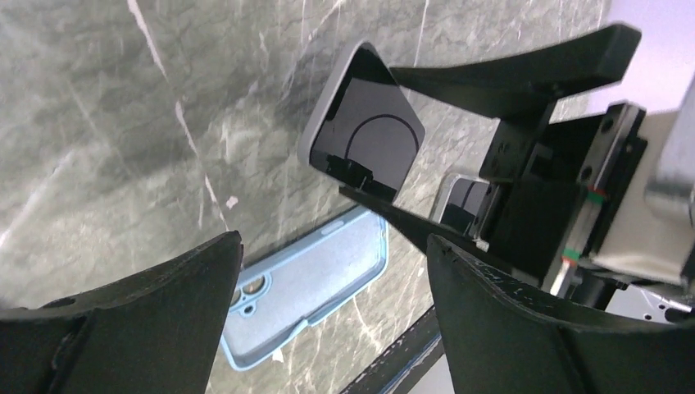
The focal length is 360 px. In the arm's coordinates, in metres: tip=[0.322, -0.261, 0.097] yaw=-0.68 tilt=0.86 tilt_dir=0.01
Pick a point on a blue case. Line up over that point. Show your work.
Blue case: pixel (300, 283)
Going straight down, the gripper lands at: (241, 188)
Offset right in the picture ≈ 0.036 m
Offset up in the picture ≈ -0.081 m
Picture right, in the arm's axes = (cos(yaw), sin(yaw)) = (cos(-0.68), sin(-0.68)) = (0.778, -0.629)
Picture up, in the arm's axes = (-sin(yaw), cos(yaw)) = (0.629, 0.778)
Move = offset right * picture right + offset up * picture up = 0.036 * (0.778, -0.629) + (-0.081) * (0.629, 0.778) = (-0.023, -0.086) m
Goal = tip + move = (0.322, -0.261) + (-0.023, -0.086) = (0.299, -0.347) m
Length of the move = sqrt((-0.023)^2 + (-0.086)^2) = 0.089 m
Lined up before moving (within 0.02 m)? 0.089 >= 0.02, so no
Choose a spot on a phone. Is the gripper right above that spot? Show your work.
Phone: pixel (363, 137)
Going straight down, the gripper lands at: (241, 188)
Offset right in the picture ≈ 0.065 m
Offset up in the picture ≈ 0.027 m
Picture right, in the arm's axes = (cos(yaw), sin(yaw)) = (cos(-0.68), sin(-0.68)) = (0.778, -0.629)
Picture up, in the arm's axes = (-sin(yaw), cos(yaw)) = (0.629, 0.778)
Move = offset right * picture right + offset up * picture up = 0.065 * (0.778, -0.629) + 0.027 * (0.629, 0.778) = (0.068, -0.020) m
Goal = tip + move = (0.322, -0.261) + (0.068, -0.020) = (0.390, -0.281) m
Length of the move = sqrt(0.068^2 + (-0.020)^2) = 0.071 m
Lined up (within 0.02 m)? 0.071 >= 0.02, so no
